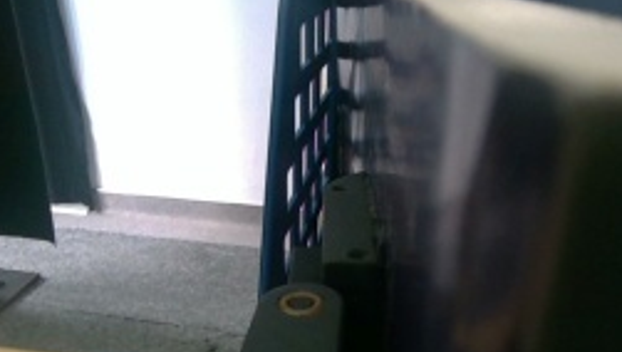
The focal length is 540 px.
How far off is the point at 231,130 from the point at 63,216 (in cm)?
64.6

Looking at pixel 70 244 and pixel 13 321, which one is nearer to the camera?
pixel 13 321

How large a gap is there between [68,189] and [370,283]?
184.7cm

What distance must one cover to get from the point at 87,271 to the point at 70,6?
0.771 metres

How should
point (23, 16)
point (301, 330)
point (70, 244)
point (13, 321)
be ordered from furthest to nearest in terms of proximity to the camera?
point (70, 244) → point (23, 16) → point (13, 321) → point (301, 330)

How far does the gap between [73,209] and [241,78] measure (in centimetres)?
71.4

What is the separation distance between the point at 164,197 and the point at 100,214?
0.231 meters

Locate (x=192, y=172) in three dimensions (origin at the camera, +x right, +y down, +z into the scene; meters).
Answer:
(-0.381, -0.012, 1.776)

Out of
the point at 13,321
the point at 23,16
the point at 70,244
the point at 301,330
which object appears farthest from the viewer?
the point at 70,244

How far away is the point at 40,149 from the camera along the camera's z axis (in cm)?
133.2

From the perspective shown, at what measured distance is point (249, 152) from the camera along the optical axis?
1.724 m

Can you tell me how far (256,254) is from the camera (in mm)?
1666

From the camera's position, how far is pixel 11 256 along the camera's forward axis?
1.642 m

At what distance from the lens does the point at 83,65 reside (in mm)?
1678

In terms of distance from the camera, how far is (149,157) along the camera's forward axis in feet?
5.814

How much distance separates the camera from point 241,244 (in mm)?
1717

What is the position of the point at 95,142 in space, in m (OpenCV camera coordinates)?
(-0.685, -0.107, 1.771)

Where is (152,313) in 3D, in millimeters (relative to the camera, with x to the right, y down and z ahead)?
(-404, 354, 1404)

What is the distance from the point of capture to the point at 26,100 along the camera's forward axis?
127.7 centimetres

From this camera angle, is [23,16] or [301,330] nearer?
[301,330]

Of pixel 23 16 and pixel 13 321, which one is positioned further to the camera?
pixel 23 16

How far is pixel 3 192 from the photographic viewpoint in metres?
1.362

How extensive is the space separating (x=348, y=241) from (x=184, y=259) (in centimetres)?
160.7
